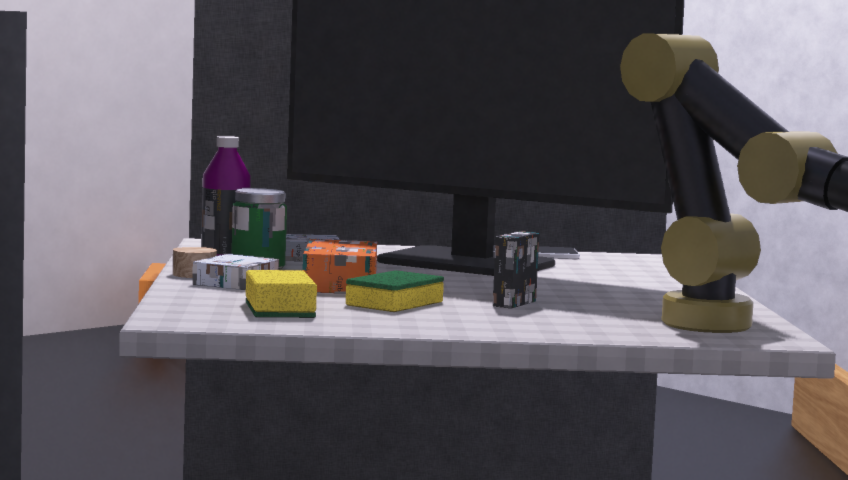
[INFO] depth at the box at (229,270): 2.18 m.
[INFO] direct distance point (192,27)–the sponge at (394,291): 4.15 m.
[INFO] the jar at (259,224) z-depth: 2.32 m.
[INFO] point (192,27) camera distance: 6.05 m.
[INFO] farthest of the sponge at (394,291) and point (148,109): Point (148,109).
